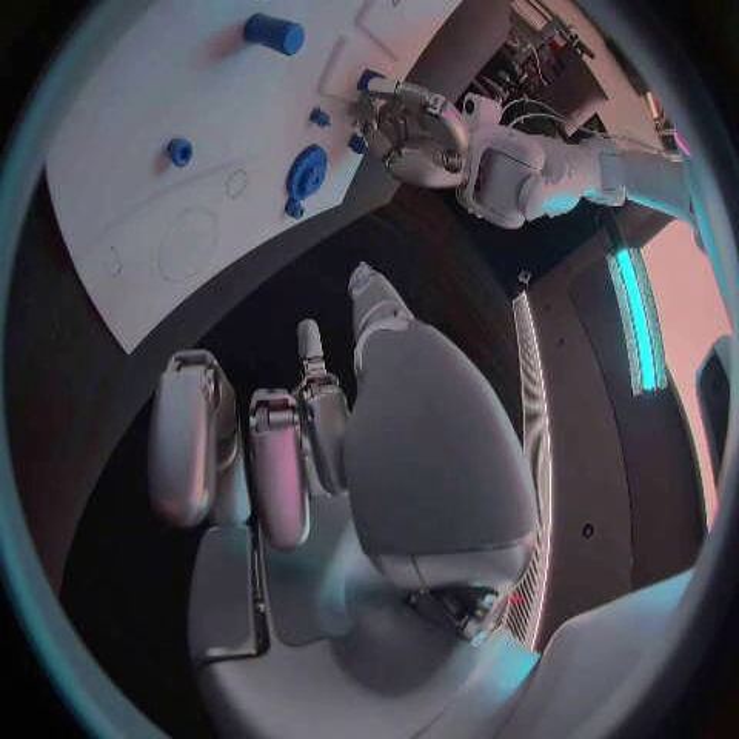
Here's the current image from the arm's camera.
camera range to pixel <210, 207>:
0.129 meters
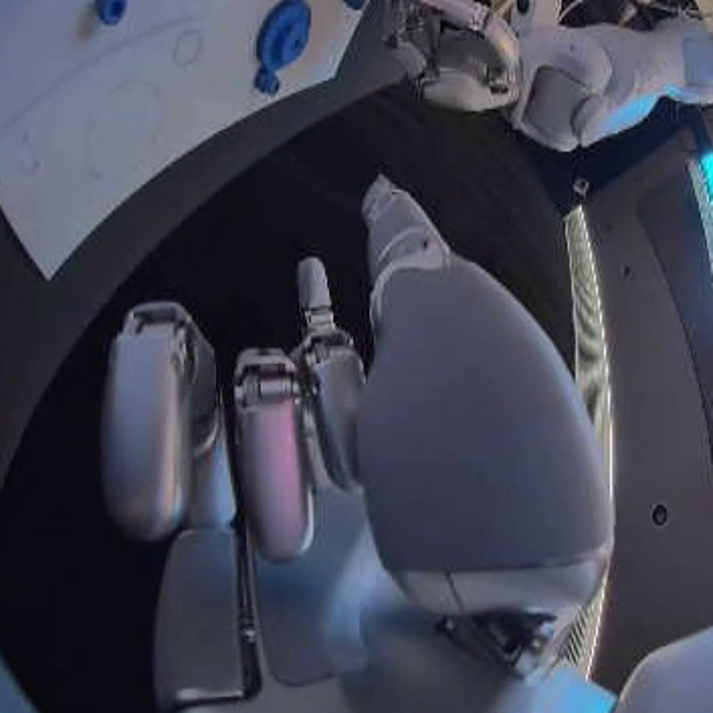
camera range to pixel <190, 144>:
0.191 meters
